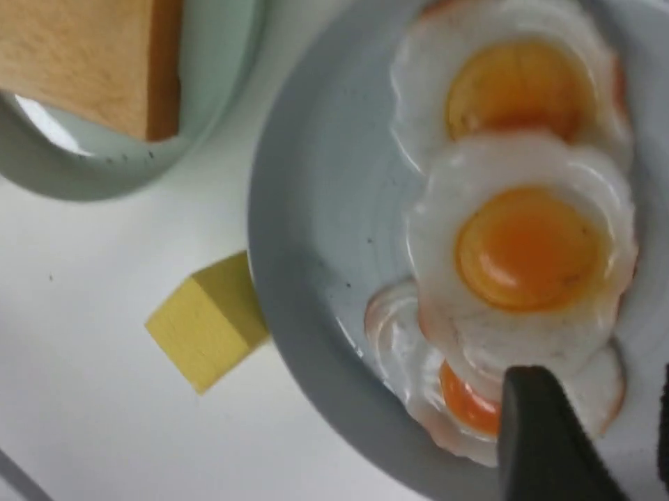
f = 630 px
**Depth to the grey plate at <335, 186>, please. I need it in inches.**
Looks like 8.9 in.

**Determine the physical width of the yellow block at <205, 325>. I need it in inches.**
Something like 1.7 in.

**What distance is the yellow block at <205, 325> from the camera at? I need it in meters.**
About 0.229 m.

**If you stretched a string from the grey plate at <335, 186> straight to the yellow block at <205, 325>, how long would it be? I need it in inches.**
That's roughly 2.7 in.

